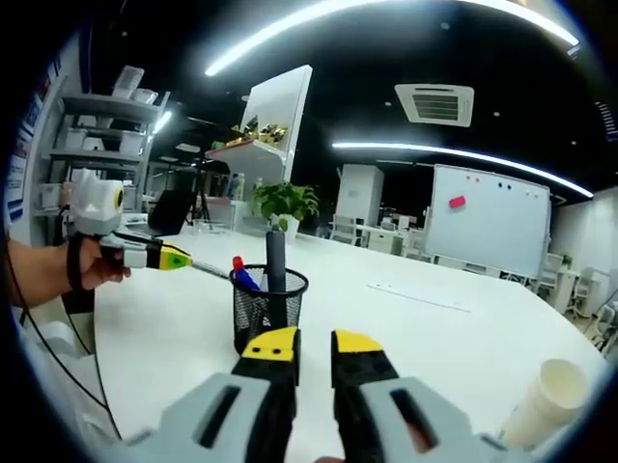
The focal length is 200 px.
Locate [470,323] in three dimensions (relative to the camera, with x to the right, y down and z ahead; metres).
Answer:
(0.327, 0.196, 0.312)

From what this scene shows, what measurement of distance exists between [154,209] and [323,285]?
969mm

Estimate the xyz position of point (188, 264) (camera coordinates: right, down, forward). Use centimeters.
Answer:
(-17.1, 4.3, 22.9)

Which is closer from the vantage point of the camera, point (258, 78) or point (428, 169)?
point (258, 78)

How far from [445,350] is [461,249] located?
41.44 inches

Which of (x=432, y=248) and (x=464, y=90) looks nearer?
(x=432, y=248)

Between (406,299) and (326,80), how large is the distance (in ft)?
9.140

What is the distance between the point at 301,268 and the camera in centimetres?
60.9

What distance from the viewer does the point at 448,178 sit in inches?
42.39

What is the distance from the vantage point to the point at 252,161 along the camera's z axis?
139.5cm

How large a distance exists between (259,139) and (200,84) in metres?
2.647

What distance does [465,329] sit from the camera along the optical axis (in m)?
0.289

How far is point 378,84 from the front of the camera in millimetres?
2014

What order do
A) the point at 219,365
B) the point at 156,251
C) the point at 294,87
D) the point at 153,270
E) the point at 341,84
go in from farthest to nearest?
1. the point at 341,84
2. the point at 294,87
3. the point at 153,270
4. the point at 156,251
5. the point at 219,365

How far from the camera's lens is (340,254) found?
0.915 meters

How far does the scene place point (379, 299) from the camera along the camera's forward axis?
0.438 m

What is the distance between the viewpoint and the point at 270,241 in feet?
0.647

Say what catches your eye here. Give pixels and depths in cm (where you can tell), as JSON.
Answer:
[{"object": "pen holder", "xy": [267, 311], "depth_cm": 18.3}, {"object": "paper cup", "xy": [546, 400]}]
